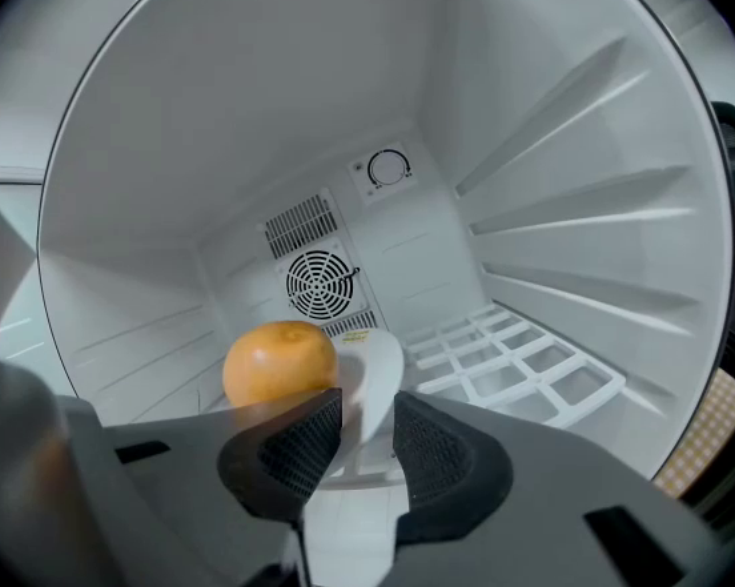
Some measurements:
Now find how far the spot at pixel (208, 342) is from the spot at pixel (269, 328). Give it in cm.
19.8 cm

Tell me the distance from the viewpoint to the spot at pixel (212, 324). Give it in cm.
24.3 cm

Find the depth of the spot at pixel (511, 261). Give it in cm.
13.9 cm

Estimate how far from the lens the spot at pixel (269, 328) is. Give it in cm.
11.4 cm

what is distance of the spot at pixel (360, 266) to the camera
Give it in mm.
222 mm

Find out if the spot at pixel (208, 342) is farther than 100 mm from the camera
Yes

